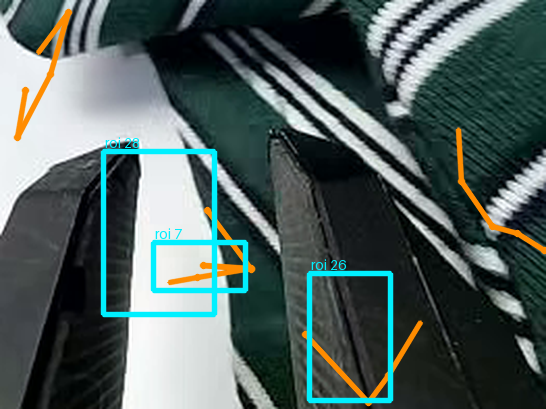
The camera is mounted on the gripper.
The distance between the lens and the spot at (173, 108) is 14.3 centimeters.
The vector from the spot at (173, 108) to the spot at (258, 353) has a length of 6.1 centimeters.
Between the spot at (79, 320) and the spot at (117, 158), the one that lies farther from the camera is the spot at (117, 158).
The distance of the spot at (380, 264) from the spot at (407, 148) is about 3.6 centimeters.
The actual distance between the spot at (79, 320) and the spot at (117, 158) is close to 2.7 centimeters.
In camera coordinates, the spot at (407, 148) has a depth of 10.0 centimeters.
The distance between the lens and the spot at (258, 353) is 10.9 centimeters.
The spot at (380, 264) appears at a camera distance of 6.8 centimeters.
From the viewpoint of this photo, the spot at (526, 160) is 8.5 centimeters away.
